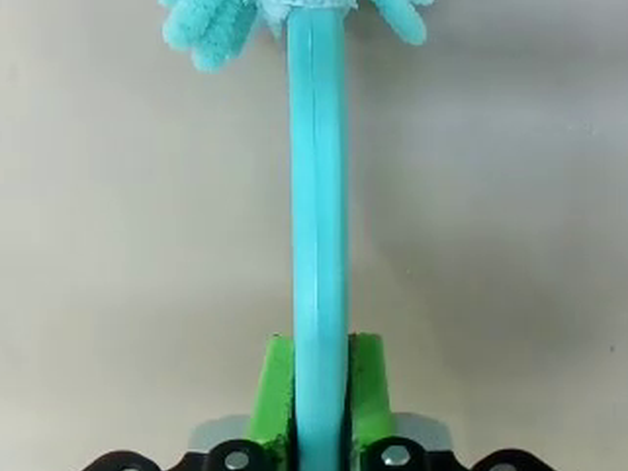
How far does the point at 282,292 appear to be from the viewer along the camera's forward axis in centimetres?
22.8

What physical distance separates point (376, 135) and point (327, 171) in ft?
0.31

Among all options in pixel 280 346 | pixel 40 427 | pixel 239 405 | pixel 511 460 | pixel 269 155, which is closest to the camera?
pixel 511 460

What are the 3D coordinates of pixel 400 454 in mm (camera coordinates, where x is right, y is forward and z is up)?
(14, 107, -35)

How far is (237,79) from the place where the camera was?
215mm

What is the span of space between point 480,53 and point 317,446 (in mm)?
128

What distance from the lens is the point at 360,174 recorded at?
214 mm

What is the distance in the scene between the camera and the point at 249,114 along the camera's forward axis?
217 mm

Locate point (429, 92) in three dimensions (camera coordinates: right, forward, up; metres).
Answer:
(0.034, 0.204, 0.042)

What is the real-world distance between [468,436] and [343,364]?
120mm

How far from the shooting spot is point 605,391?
0.21 metres

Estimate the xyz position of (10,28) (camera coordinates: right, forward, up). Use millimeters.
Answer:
(-110, 231, 74)

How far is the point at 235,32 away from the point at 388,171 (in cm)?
9.8

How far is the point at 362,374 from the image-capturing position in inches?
5.07

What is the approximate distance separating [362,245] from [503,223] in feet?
0.14

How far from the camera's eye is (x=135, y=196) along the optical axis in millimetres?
234

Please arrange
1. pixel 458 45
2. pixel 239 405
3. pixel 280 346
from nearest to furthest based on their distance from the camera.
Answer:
1. pixel 280 346
2. pixel 458 45
3. pixel 239 405

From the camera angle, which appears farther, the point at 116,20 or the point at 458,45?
the point at 116,20

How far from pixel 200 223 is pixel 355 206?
5.2 centimetres

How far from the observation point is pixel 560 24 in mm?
191

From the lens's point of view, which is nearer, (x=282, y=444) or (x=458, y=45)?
(x=282, y=444)

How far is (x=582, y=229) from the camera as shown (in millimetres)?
202

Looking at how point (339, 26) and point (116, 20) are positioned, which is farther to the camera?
point (116, 20)
